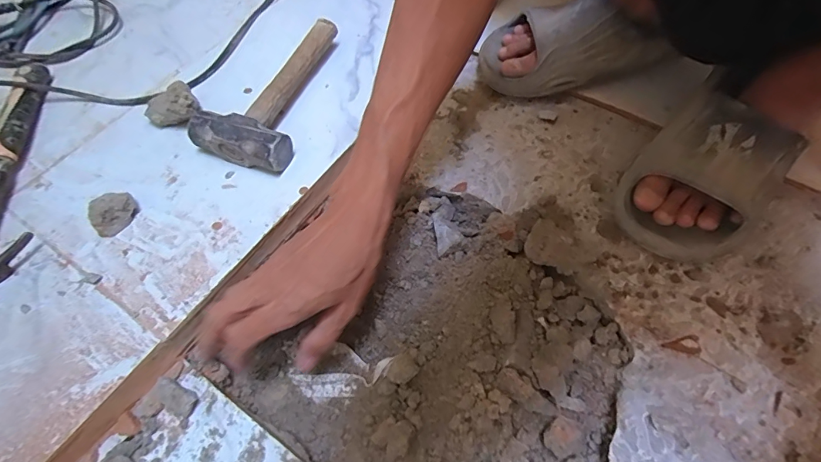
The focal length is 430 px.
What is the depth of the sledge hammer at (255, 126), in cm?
48.7
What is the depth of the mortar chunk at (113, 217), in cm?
41.3
